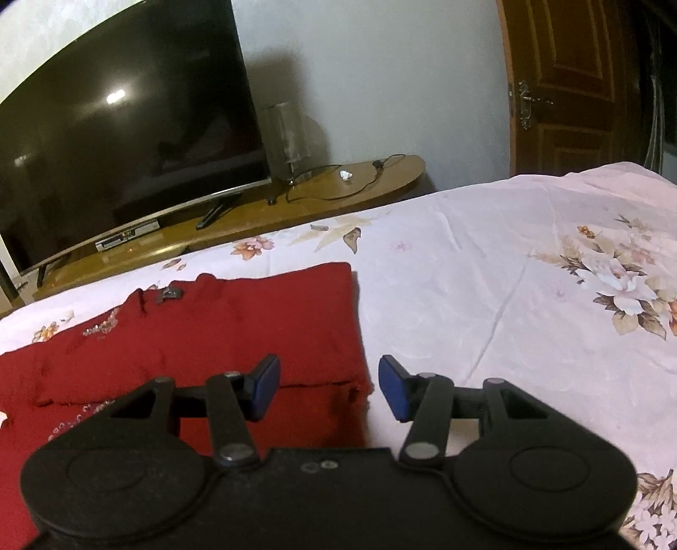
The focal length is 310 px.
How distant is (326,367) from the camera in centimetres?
23.5

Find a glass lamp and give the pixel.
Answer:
[287,135]

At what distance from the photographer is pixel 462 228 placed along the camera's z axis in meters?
0.390

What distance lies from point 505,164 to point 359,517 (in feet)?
4.785

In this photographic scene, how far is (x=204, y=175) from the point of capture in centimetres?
81.2

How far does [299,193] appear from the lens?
2.869 ft

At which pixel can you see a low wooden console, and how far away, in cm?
(305, 198), 83.8 cm

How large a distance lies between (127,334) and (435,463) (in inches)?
14.94

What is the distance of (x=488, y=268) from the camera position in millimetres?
312

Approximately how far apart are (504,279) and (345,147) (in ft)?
3.036

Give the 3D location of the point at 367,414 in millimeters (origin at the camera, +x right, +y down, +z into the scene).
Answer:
(26, 90, 202)

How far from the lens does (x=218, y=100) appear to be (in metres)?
0.693

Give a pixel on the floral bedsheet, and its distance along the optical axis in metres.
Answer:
(507,262), 0.313 metres

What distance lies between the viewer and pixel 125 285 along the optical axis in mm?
438

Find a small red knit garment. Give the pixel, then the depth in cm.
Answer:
(237,321), 30.4 cm

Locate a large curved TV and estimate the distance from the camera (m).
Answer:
(118, 140), 0.689 m

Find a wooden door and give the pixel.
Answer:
(567,80)

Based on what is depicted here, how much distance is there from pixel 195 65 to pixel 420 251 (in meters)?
0.765

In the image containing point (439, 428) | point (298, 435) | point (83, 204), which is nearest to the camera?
point (439, 428)

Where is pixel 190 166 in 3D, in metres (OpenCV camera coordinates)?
(-0.404, -0.343, 0.788)

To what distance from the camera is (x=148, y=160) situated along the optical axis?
0.750m

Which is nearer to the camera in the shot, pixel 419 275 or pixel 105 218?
pixel 419 275

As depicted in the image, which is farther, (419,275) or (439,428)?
(419,275)
